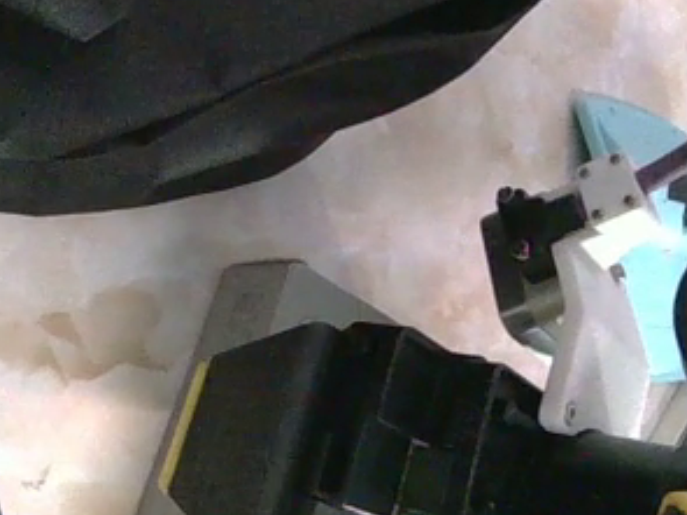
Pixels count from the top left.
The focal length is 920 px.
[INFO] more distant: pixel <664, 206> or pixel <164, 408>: pixel <664, 206>
